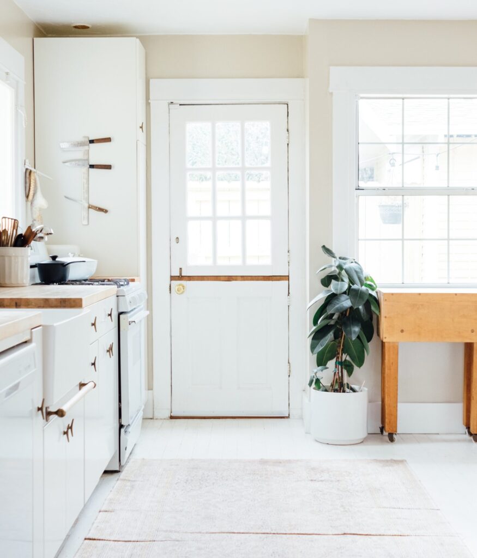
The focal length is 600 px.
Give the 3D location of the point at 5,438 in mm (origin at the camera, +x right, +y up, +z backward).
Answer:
(-584, -402, -1511)

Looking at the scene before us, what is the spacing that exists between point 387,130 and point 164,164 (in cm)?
147

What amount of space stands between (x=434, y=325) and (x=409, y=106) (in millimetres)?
1412

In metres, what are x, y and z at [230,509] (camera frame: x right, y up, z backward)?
(-0.04, -1.01, -2.63)

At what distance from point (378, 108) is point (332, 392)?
181cm

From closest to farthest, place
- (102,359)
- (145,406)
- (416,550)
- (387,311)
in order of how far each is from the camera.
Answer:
(416,550), (102,359), (387,311), (145,406)

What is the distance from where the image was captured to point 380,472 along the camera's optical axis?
121 inches

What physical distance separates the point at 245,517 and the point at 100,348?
37.9 inches

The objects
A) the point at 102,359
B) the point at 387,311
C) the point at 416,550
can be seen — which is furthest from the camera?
the point at 387,311

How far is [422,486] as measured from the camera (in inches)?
114

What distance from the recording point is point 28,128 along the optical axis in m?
3.66

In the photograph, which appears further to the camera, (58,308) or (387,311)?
(387,311)

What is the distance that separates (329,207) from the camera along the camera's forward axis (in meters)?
3.76

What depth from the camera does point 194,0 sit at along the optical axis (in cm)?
339

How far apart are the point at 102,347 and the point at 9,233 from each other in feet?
2.58

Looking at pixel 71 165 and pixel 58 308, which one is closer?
pixel 58 308

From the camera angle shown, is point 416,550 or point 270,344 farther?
point 270,344

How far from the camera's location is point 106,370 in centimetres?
280

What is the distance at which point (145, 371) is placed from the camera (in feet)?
13.3

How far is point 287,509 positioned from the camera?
103 inches

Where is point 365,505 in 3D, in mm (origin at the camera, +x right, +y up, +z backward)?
(564, -1005, -2670)

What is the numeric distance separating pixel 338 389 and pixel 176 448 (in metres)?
1.01

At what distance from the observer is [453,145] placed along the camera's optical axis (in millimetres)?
3842
